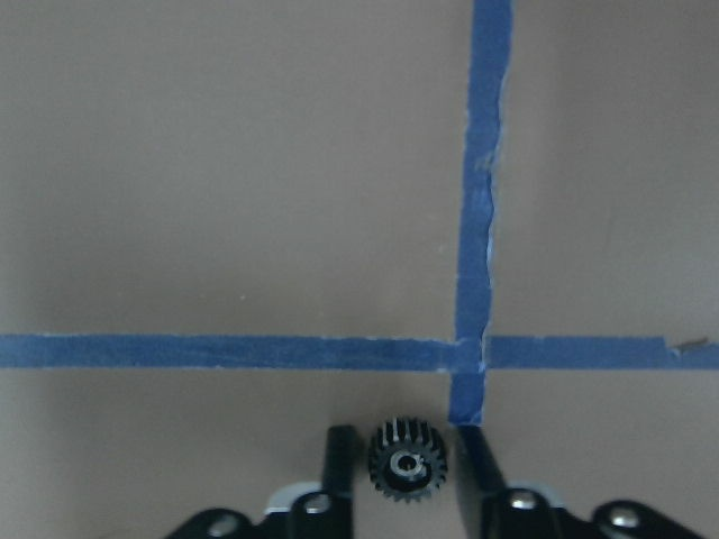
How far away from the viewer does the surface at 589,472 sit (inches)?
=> 6.1 in
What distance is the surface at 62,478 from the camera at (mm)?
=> 155 mm
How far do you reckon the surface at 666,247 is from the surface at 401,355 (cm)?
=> 7.7 cm
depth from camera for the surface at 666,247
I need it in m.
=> 0.139 m
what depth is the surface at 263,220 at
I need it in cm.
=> 13.7 cm
